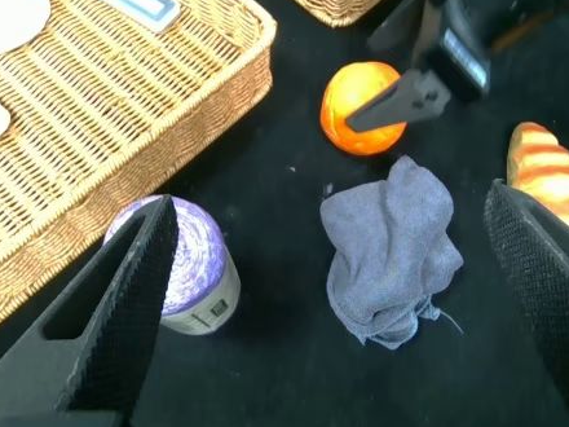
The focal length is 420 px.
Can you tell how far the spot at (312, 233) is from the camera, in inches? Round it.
roughly 13 in
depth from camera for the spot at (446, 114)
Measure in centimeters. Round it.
roughly 38 cm
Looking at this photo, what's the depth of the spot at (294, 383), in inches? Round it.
roughly 12 in
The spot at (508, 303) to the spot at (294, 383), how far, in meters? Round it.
roughly 0.18 m
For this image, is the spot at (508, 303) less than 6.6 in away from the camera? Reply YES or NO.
NO
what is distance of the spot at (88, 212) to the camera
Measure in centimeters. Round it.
roughly 29 cm
